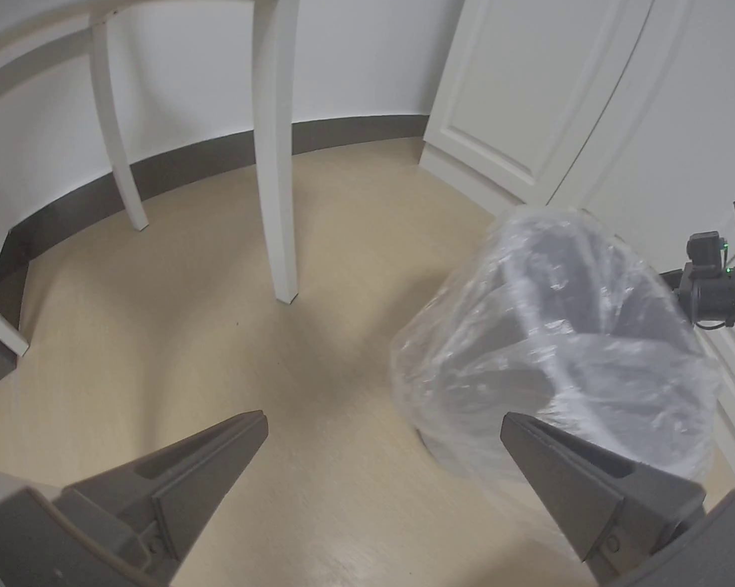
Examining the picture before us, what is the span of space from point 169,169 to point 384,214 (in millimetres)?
507

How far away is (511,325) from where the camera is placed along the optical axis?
116 mm

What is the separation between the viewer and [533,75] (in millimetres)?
382

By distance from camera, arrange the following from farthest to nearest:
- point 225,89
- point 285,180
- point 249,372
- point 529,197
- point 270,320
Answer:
point 529,197, point 225,89, point 270,320, point 249,372, point 285,180

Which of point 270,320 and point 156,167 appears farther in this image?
point 156,167

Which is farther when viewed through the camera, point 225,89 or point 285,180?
point 225,89

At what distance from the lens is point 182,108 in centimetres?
40.3

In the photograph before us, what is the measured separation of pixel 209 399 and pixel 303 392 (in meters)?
0.117

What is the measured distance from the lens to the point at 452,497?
0.246 meters

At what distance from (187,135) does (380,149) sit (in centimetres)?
57.9

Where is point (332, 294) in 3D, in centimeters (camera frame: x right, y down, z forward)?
(-5.4, 0.1, 40.4)

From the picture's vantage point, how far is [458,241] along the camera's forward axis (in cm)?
54.6

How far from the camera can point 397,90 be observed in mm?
718

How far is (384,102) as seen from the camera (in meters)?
0.727

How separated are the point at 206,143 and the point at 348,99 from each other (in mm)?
418

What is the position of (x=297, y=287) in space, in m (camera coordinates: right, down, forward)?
(-0.103, -0.009, 0.378)

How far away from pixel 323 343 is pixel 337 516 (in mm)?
213

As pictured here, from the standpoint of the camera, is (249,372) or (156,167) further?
(156,167)

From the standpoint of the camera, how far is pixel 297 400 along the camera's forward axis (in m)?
0.296

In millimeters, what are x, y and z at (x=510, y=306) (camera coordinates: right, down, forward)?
(70, 7, 117)

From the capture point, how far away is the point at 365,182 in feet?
2.089

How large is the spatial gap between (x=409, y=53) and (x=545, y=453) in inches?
38.97

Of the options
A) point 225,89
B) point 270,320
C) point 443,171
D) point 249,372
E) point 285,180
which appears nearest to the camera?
point 285,180
